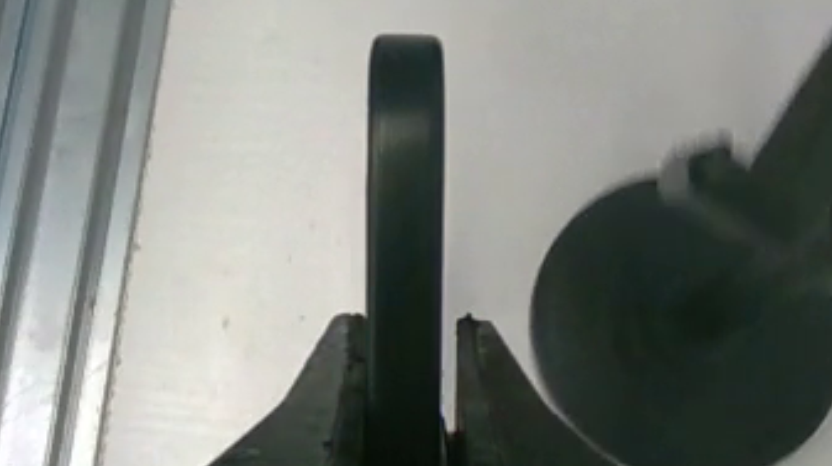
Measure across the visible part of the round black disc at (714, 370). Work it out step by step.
Physical span: about 11.0 cm
Endpoints: (543, 264), (814, 432)
Apparent span = sqrt((814 - 543)^2 + (432 - 264)^2) = 319 px
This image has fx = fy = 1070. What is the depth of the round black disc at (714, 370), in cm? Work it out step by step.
Distance from the camera = focal length * physical span / apparent span = 1070 * 11.0 / 319 = 36.9 cm
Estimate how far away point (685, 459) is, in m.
0.371
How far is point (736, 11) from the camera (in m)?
0.419
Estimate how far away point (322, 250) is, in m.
0.408
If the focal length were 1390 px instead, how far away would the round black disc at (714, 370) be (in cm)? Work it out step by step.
Distance from the camera = focal length * physical span / apparent span = 1390 * 11.0 / 319 = 47.9 cm
